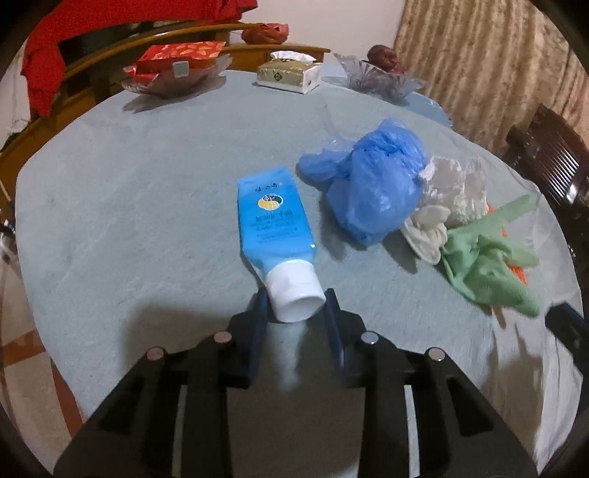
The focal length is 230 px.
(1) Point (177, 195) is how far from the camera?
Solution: Close to 17.4 centimeters.
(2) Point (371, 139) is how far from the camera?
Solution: Close to 14.3 centimeters.
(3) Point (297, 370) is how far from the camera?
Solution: Close to 10.5 centimeters.
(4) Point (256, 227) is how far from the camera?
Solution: Close to 14.2 centimeters.
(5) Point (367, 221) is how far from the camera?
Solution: Close to 12.4 centimeters.
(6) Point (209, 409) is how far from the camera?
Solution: Close to 4.5 centimeters.
